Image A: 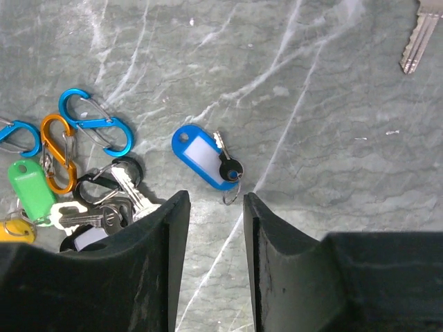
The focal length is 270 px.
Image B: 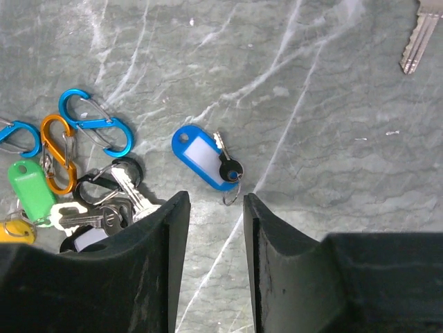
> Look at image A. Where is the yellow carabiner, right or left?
Left
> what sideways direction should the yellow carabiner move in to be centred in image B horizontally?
Right
